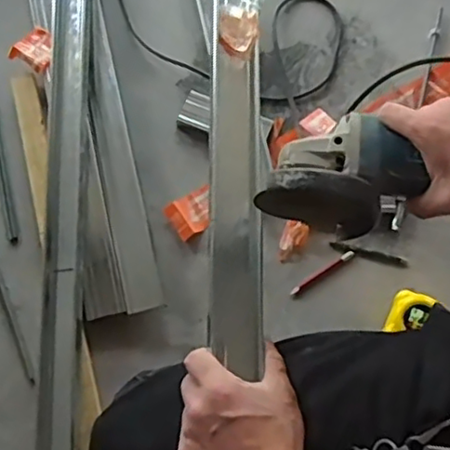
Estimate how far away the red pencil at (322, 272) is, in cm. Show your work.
Edges: (290, 296), (353, 252)
True size across the view ≈ 9.7 cm
Size in pixels = √((353 - 290)² + (296 - 252)²) = 77 px
Focal length ≈ 620 px
Depth = focal length · true size / size in pixels = 620 · 9.7 / 77 = 78.1 cm
